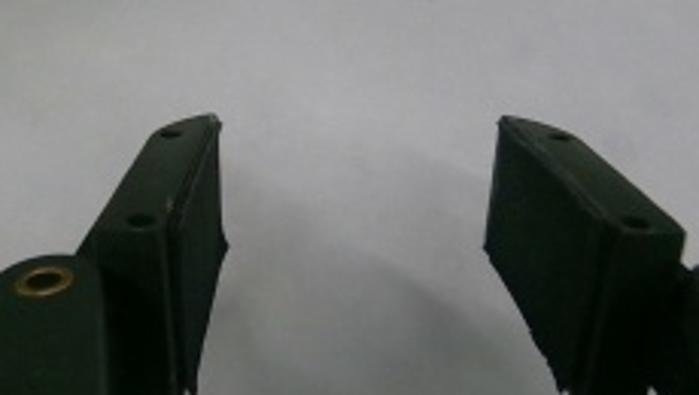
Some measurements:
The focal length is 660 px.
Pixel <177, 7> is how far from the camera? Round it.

0.15 m

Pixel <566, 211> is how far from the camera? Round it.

0.08 m

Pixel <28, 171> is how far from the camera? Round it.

0.12 m

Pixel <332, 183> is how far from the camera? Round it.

0.13 m

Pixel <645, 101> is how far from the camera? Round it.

0.16 m

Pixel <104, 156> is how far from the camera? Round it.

0.12 m

